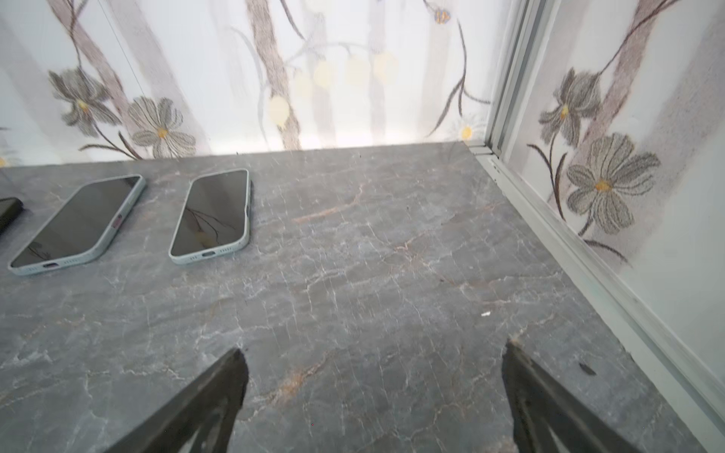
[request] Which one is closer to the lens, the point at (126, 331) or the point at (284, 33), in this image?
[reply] point at (126, 331)
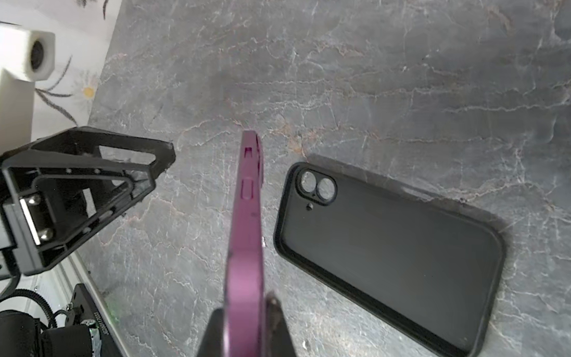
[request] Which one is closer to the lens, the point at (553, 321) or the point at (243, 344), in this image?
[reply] point at (243, 344)
